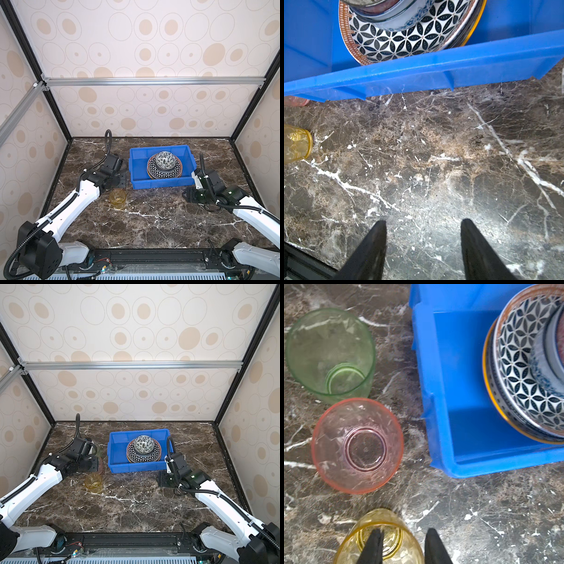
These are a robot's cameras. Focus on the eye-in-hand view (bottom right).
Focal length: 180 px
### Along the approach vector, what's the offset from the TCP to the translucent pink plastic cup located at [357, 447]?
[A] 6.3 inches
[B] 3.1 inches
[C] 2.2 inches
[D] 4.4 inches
A

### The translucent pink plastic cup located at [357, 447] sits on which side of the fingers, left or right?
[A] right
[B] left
B

